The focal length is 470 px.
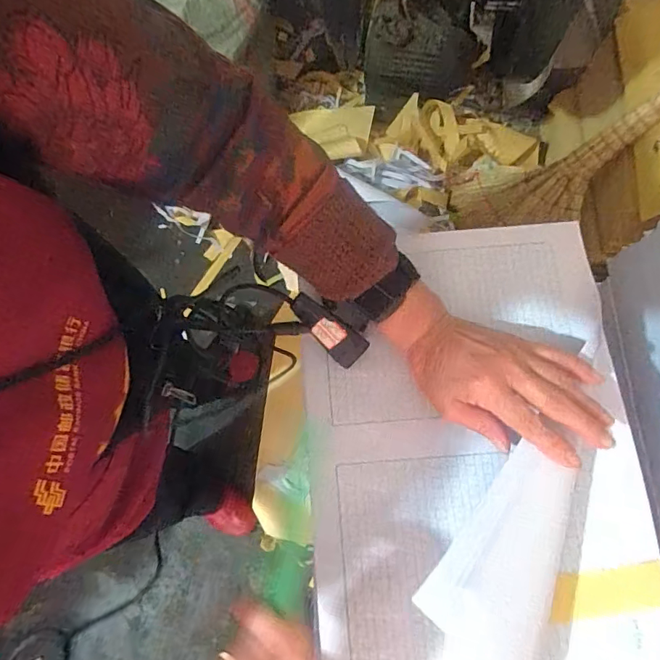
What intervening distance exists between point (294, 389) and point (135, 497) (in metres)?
0.690

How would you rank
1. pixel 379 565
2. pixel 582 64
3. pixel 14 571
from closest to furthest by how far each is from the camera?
pixel 14 571, pixel 379 565, pixel 582 64

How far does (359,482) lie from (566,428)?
0.158m

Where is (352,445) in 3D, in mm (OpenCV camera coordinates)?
(19, 95, 384)

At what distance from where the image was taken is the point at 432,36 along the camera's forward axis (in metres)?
1.268

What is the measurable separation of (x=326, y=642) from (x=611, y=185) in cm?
115.8

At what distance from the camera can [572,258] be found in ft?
1.360

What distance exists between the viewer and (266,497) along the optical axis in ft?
3.989

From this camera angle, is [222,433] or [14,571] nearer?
[14,571]

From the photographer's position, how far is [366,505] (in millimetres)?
370

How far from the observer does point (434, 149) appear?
1.417 meters

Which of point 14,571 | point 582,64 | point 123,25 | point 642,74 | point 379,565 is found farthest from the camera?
point 582,64

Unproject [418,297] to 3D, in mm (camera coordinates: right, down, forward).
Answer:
(67, -24, 355)

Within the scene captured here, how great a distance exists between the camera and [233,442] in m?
1.258

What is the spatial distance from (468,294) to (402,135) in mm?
1150

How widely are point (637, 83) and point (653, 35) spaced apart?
0.337ft

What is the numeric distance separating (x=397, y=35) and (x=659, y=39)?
0.619 metres

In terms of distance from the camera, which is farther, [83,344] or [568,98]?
[568,98]

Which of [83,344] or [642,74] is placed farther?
[642,74]

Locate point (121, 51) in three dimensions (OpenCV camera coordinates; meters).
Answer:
(-0.098, -0.131, 0.221)

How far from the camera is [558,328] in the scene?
15.64 inches

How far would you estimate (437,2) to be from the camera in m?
1.283

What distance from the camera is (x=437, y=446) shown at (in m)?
0.376
